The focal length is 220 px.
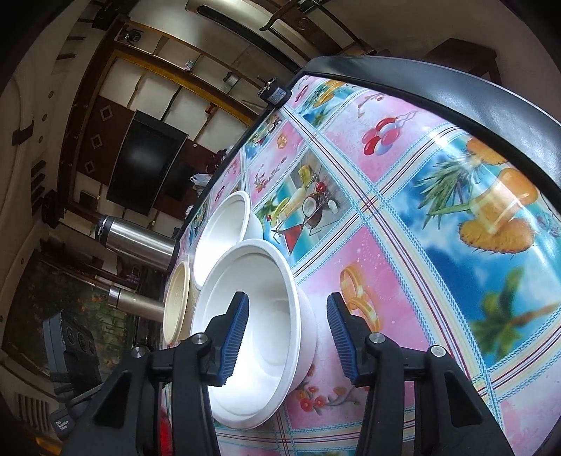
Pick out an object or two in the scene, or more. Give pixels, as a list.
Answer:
- ribbed beige bowl (177, 298)

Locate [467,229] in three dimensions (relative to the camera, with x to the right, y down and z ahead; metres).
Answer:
(0.097, -0.006, 0.085)

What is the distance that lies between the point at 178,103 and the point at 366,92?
228.3cm

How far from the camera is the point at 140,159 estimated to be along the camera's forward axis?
185.6 cm

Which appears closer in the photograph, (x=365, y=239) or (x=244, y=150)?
(x=365, y=239)

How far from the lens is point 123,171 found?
1874 millimetres

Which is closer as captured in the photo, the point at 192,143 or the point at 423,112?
the point at 423,112

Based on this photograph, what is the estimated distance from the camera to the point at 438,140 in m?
0.113

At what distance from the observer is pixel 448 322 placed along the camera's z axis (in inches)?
3.16

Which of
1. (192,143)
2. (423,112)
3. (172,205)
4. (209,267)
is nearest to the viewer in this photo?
(423,112)

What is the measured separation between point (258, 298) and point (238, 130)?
230.9cm

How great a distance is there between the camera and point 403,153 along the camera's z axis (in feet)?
0.445

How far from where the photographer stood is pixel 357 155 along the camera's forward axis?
17.6cm

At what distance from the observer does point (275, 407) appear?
0.088 metres

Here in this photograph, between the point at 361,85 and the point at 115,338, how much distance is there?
141.97 inches

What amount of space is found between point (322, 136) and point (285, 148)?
0.084m

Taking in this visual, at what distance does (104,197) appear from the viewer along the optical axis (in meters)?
2.083

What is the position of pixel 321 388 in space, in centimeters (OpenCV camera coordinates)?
(2.5, 10.3, 12.6)
